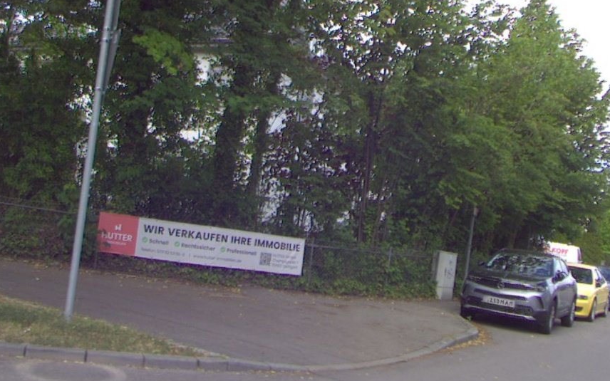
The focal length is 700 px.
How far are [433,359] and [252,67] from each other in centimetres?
542

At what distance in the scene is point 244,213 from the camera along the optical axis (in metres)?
13.6

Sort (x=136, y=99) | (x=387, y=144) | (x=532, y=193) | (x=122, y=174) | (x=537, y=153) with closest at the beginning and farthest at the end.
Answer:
1. (x=136, y=99)
2. (x=122, y=174)
3. (x=387, y=144)
4. (x=532, y=193)
5. (x=537, y=153)

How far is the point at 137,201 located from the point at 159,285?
6.54 feet

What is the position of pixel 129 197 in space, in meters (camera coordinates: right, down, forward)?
(-3.28, 0.13, 13.10)

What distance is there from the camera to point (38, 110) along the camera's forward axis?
13302mm

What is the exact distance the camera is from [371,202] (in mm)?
15932

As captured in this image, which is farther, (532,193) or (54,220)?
(532,193)

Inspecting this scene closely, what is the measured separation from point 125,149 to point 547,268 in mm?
9290

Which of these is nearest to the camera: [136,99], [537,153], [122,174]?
[136,99]

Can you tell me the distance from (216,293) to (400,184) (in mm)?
6370

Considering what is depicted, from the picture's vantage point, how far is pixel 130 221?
1272 cm

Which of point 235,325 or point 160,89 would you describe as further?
point 160,89

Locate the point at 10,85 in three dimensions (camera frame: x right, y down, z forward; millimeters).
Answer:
(-5474, -1872, 13087)

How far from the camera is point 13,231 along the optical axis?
41.4ft

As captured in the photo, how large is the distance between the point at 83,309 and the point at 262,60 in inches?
228

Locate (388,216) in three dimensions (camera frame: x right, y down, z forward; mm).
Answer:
(1877, 563, 15902)

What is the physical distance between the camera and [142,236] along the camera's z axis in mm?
12745

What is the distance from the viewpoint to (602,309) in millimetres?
19463

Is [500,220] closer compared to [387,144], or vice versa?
[387,144]

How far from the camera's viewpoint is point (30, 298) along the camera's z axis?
878 centimetres

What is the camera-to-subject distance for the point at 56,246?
12590 millimetres

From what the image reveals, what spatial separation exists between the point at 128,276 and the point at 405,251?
6.36m
